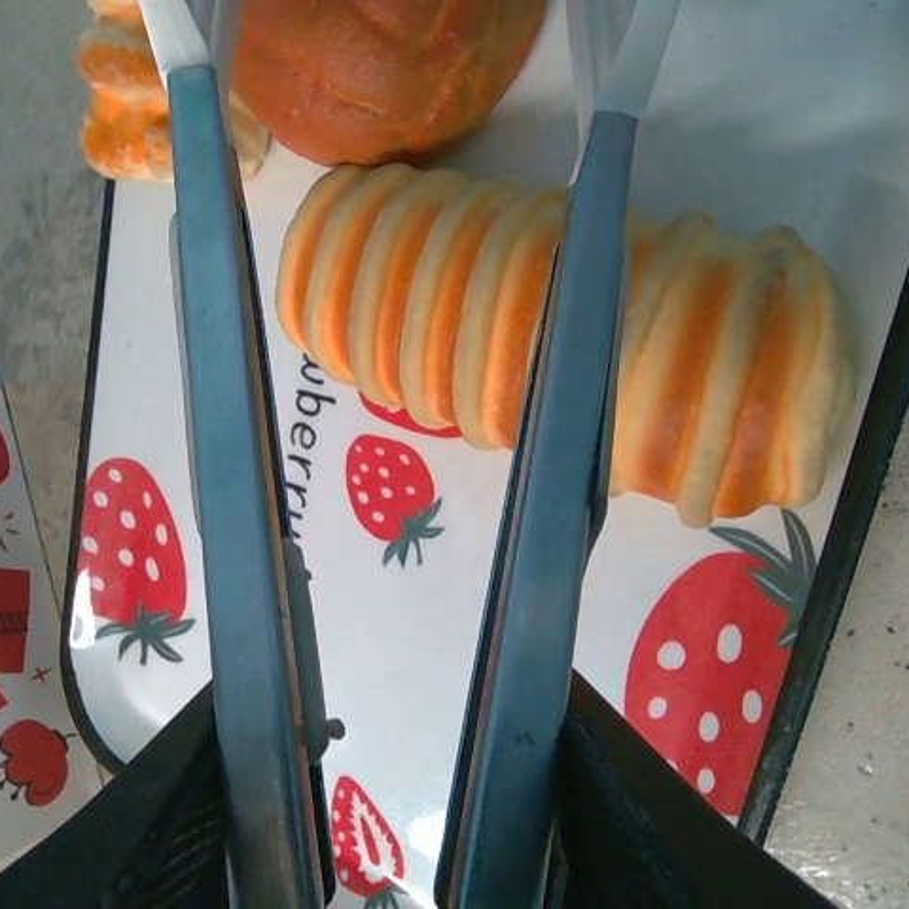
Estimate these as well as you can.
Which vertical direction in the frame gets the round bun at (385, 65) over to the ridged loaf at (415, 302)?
down

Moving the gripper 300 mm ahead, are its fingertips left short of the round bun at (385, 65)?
No

